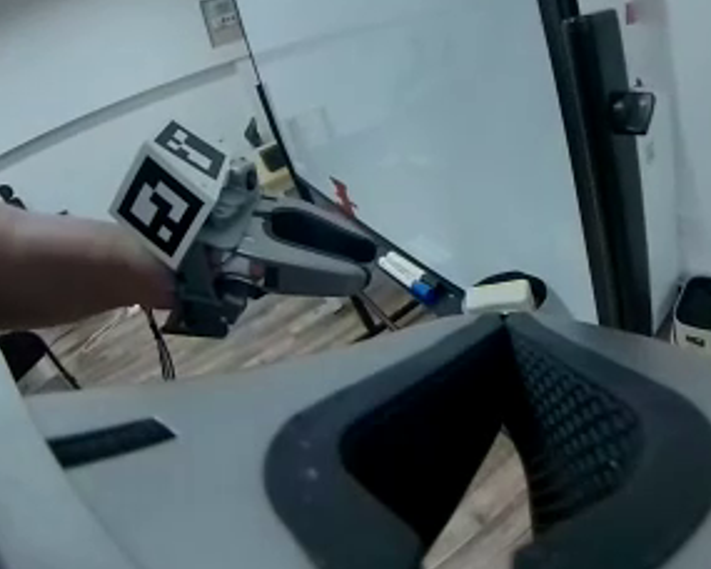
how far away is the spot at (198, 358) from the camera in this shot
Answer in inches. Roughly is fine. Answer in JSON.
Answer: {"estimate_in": 97}
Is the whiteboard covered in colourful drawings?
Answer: No, it looks mostly blank.
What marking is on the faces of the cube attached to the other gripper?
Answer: Black-and-white square code patterns
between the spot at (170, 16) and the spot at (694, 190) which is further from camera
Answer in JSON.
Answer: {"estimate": "spot at (170, 16)"}
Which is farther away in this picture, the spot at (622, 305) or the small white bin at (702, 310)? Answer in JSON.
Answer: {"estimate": "small white bin at (702, 310)"}
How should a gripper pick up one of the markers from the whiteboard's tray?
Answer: Close the jaws gently across the middle of its barrel and lift it clear of the tray.
